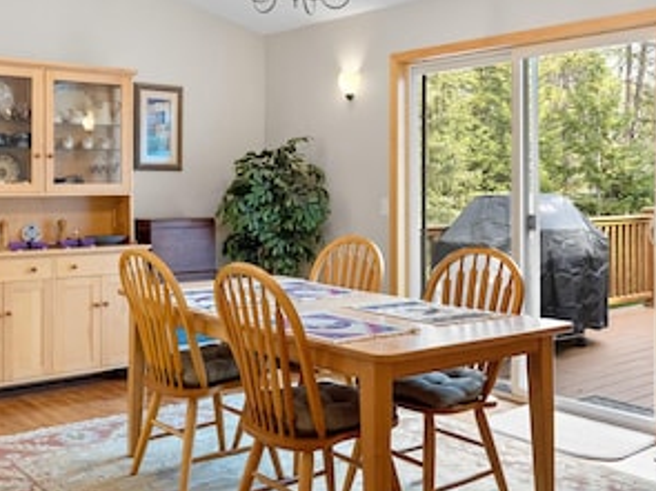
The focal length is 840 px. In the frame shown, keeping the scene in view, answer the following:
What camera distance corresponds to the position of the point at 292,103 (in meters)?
5.98

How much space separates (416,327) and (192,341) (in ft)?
2.73

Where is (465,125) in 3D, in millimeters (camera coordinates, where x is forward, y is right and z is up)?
(4907, 812, 713)

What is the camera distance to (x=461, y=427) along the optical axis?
430 centimetres

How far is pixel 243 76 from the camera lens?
611 centimetres

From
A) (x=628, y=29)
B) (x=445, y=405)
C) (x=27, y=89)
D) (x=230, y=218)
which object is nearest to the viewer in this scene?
(x=445, y=405)

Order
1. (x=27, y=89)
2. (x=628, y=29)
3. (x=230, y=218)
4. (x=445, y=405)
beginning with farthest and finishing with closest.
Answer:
1. (x=230, y=218)
2. (x=27, y=89)
3. (x=628, y=29)
4. (x=445, y=405)

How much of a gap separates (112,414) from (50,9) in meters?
2.52

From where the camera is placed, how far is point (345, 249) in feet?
13.7

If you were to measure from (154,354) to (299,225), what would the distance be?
2.42 m

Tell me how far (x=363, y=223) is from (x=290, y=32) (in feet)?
5.14

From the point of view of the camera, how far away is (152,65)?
5607 millimetres

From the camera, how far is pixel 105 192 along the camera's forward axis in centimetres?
513

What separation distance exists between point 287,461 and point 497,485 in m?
0.89

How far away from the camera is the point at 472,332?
2.77 meters

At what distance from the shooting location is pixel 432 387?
9.80 ft

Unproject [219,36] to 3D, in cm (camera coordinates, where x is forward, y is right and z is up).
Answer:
(594, -79, 151)

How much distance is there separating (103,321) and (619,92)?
3.16 meters

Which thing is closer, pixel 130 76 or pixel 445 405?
pixel 445 405

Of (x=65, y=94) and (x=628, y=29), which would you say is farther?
(x=65, y=94)

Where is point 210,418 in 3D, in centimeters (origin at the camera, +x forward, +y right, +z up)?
(424, -59, -86)

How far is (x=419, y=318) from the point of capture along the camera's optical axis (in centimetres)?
301
